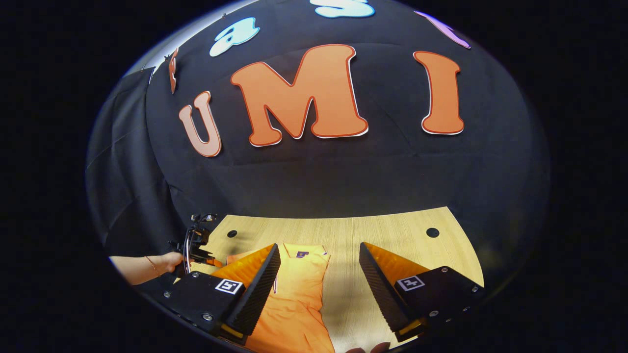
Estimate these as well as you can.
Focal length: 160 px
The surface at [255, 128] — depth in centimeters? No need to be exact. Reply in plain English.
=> 45 cm from the camera.
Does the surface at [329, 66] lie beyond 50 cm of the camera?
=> No
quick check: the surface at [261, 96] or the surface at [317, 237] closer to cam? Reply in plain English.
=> The surface at [261, 96] is nearer.
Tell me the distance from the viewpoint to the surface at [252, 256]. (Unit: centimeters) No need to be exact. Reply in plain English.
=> Depth: 12 cm.
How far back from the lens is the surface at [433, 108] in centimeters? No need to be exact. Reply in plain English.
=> About 28 cm from the camera.
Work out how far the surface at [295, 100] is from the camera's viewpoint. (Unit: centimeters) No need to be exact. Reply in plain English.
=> Its depth is about 37 cm.
